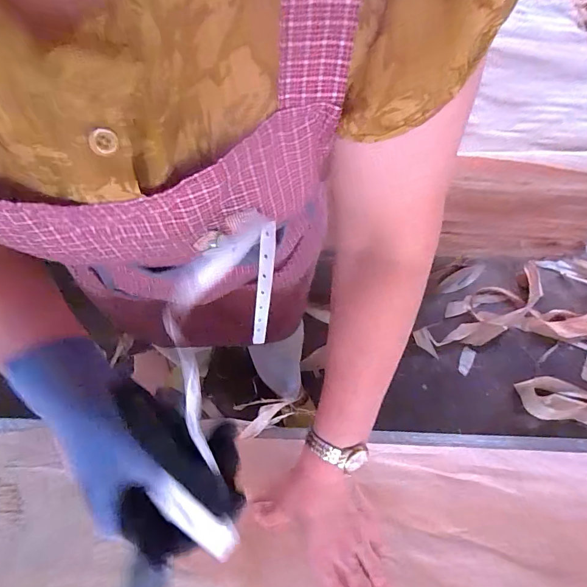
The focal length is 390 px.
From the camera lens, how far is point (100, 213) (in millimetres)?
208

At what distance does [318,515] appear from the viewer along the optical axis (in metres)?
0.372

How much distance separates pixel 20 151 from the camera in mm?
180

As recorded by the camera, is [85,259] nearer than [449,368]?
Yes

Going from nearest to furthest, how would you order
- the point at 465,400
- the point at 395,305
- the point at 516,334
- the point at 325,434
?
the point at 395,305, the point at 325,434, the point at 465,400, the point at 516,334

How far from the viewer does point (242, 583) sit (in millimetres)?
402

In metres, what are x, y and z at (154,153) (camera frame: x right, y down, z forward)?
(-0.070, -0.070, 0.190)

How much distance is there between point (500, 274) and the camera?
157.9 cm

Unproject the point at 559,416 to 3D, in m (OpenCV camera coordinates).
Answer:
(0.844, 0.396, 1.307)

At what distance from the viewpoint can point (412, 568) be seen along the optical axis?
0.429 metres

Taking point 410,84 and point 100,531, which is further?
point 100,531

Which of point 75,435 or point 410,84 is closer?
point 410,84

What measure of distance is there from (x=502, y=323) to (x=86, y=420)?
59.58 inches

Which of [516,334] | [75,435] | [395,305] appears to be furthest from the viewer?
[516,334]

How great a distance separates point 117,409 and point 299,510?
0.733 feet

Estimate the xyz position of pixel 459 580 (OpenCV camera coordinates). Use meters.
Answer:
(0.176, 0.309, 0.430)

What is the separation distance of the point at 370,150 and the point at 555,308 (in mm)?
1584

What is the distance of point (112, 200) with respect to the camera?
0.646 ft

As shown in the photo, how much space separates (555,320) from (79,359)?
5.496ft

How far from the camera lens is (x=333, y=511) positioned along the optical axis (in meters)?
0.374

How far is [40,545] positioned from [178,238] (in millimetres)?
382

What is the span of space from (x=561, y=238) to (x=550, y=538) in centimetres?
87.5

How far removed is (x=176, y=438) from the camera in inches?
10.28
